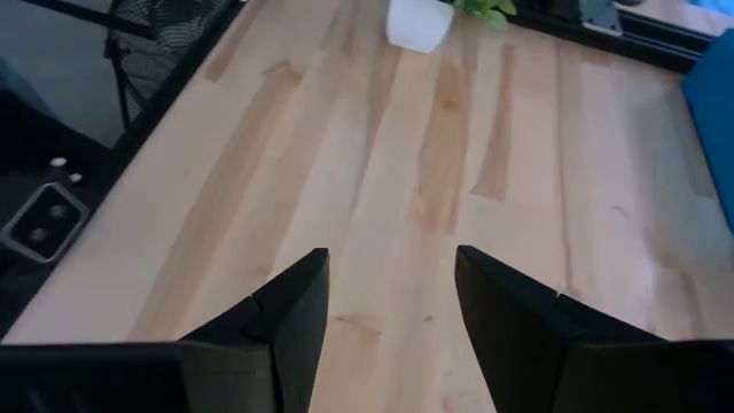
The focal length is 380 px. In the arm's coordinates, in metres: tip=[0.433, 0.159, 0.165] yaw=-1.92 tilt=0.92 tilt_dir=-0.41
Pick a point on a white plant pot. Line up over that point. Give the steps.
White plant pot: pixel (419, 17)
Spot straight below the gripper: (358, 366)
Offset right in the picture ~ 0.054 m
Offset up in the picture ~ 0.326 m
Picture right, in the arm's axes = (cos(yaw), sin(yaw)) = (cos(-1.92), sin(-1.92)) = (-0.342, -0.940)
Picture up, in the arm's axes = (-sin(yaw), cos(yaw)) = (0.940, -0.342)
Move = offset right * picture right + offset up * picture up = 0.054 * (-0.342, -0.940) + 0.326 * (0.940, -0.342) = (0.288, -0.162) m
Goal = tip + move = (0.433, 0.159) + (0.288, -0.162) = (0.721, -0.003) m
Distance to move = sqrt(0.288**2 + (-0.162)**2) = 0.330 m
Already lined up (within 0.02 m)? 0.330 >= 0.02, so no
